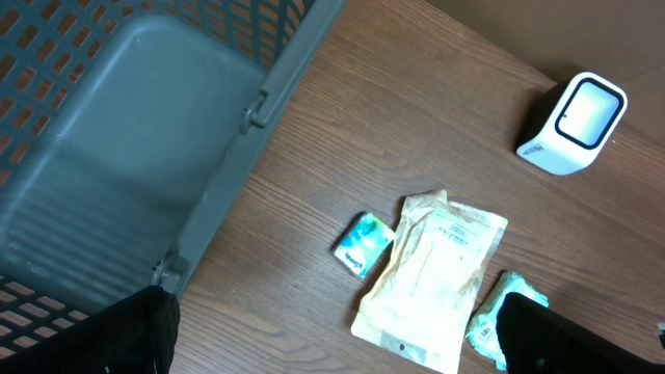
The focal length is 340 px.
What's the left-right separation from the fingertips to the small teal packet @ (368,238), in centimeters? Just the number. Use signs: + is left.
-4.5

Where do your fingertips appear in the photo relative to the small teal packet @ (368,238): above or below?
below

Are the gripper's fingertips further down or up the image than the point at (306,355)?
up

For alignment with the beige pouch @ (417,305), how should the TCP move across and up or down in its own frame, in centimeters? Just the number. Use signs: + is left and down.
-10.8, 25.7

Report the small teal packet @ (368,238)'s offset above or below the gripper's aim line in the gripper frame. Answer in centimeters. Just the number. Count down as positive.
18.0

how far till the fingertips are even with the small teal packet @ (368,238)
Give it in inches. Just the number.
11.6

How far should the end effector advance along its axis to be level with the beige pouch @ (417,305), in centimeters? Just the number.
25.4

